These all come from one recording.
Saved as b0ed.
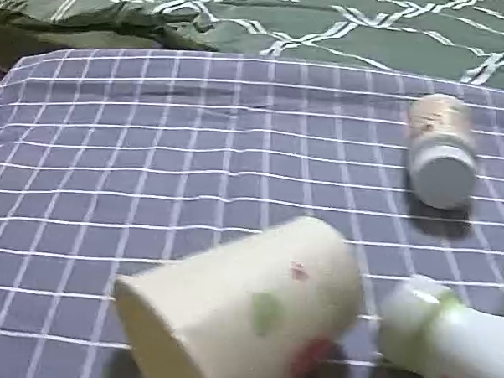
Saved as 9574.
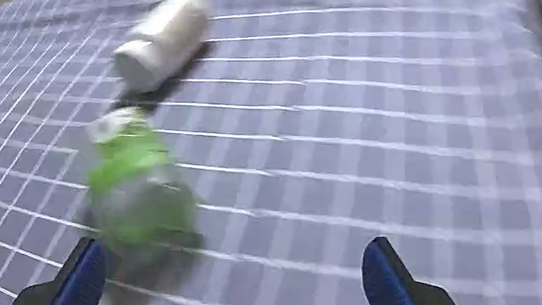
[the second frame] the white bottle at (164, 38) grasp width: 5.0 cm
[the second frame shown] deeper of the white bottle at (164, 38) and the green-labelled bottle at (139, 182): The white bottle
